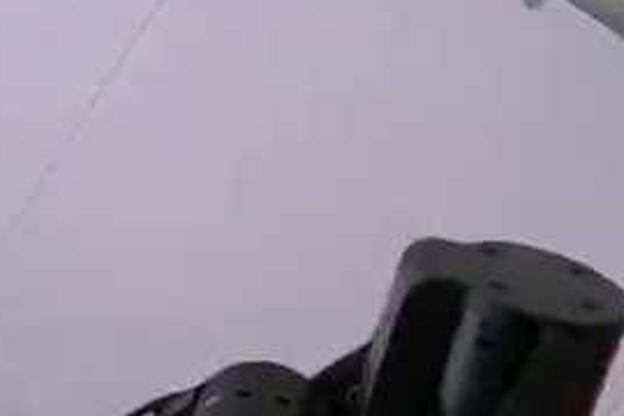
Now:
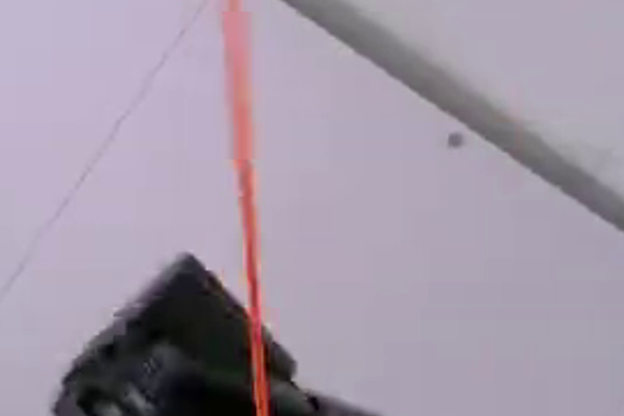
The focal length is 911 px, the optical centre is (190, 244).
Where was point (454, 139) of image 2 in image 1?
[531, 0]
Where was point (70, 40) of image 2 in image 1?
out of view
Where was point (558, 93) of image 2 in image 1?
out of view
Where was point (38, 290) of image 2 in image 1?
[85, 165]
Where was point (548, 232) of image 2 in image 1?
out of view
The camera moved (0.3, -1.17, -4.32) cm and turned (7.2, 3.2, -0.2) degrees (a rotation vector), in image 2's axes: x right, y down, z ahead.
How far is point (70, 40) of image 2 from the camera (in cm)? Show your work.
Same point in image 1: out of view, so can't triangulate
Estimated depth ≈ 96.1 cm
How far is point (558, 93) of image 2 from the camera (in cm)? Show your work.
Same point in image 1: out of view, so can't triangulate
Estimated depth ≈ 84.4 cm
